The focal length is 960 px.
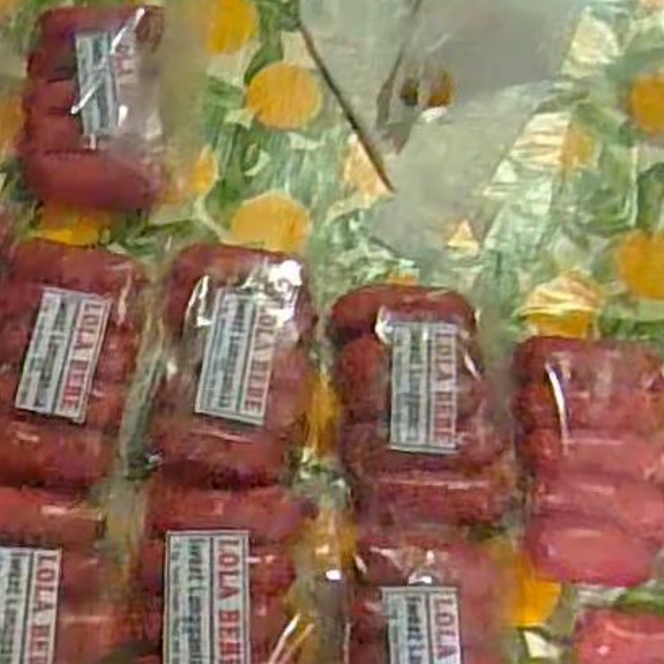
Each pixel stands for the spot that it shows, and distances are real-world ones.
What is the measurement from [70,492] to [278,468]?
0.106 metres

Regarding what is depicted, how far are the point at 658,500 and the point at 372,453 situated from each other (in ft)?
0.472

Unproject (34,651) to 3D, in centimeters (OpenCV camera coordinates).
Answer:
(-13.8, 15.0, 42.8)

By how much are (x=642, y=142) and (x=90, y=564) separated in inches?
16.37

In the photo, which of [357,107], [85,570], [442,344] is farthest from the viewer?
[357,107]

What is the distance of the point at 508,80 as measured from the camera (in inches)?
24.10

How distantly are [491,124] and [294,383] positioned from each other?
0.215 m

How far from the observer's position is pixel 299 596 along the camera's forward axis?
1.529 ft

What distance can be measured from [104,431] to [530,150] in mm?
310

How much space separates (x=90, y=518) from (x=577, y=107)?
38.7cm

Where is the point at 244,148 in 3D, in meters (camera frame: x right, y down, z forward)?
(-0.054, -0.111, 0.582)

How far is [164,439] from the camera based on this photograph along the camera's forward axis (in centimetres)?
48.0

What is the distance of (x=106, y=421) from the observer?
1.573 ft

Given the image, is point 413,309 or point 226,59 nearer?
point 413,309

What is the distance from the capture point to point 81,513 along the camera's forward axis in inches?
18.26

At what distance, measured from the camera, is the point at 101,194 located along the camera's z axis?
545mm

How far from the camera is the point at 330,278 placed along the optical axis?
558 millimetres

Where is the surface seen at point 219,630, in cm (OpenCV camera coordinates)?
(-5.3, 14.1, 44.5)

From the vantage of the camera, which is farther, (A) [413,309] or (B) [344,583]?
(A) [413,309]

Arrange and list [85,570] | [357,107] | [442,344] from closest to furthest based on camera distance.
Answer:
1. [85,570]
2. [442,344]
3. [357,107]

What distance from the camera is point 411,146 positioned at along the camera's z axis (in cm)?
60.0

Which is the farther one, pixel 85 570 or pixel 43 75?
pixel 43 75

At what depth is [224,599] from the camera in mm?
449
